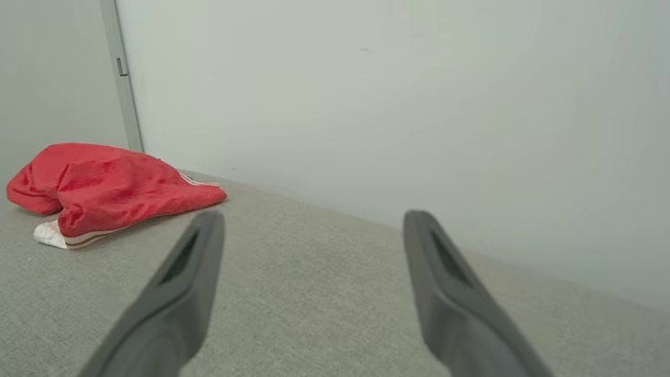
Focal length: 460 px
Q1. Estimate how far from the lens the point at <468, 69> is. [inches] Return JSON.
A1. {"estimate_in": 21.9}

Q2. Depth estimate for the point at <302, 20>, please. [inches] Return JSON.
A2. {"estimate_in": 26.0}

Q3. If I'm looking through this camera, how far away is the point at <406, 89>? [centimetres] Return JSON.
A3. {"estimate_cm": 60.8}

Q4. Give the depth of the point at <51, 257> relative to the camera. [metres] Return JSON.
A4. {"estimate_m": 0.398}

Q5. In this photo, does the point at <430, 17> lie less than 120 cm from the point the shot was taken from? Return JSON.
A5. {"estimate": true}

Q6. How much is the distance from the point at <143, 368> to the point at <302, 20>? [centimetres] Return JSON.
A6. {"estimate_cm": 65.1}

